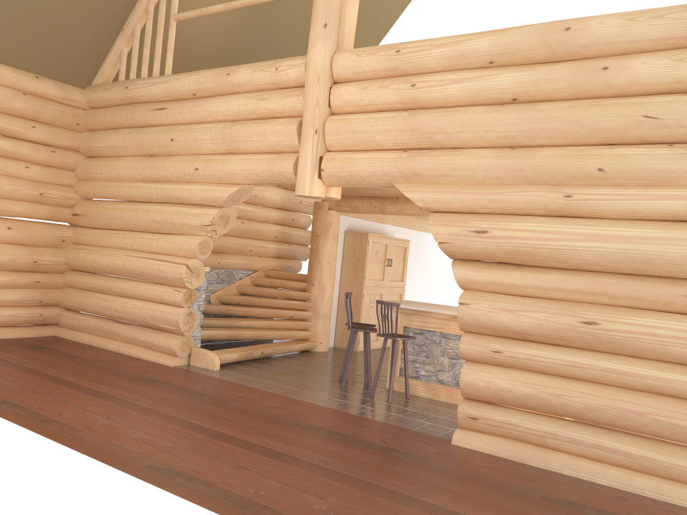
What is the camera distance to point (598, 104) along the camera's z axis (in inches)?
227

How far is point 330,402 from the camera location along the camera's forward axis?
299 inches

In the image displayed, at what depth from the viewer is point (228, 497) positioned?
4400 mm

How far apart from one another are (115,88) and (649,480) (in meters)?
9.45

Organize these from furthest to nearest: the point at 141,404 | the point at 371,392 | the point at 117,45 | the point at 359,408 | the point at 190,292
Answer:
the point at 117,45 > the point at 190,292 > the point at 371,392 > the point at 359,408 > the point at 141,404

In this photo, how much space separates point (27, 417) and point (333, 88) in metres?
5.07

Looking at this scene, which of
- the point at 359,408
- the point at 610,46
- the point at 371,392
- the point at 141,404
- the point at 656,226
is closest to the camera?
the point at 656,226

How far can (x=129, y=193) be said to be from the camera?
9.73 m

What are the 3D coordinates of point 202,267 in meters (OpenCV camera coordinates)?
(-2.15, 0.16, 9.10)

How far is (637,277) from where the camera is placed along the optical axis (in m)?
5.61

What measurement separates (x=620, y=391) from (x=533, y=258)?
1.48 m

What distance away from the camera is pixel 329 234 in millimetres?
11574

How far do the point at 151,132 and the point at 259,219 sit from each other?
311 centimetres

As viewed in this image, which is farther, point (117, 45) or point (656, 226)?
point (117, 45)

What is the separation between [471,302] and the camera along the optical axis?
6322 mm

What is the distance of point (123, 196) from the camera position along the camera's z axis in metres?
9.87

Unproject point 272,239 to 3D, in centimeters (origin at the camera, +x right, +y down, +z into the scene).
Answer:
(-148, -37, 1235)

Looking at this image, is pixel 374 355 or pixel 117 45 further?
pixel 374 355

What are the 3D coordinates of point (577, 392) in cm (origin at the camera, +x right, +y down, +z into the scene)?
(224, 129, 568)

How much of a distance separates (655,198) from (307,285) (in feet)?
23.8

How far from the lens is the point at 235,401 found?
718 cm

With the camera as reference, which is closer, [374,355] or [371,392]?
[371,392]

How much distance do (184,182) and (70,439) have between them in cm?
471
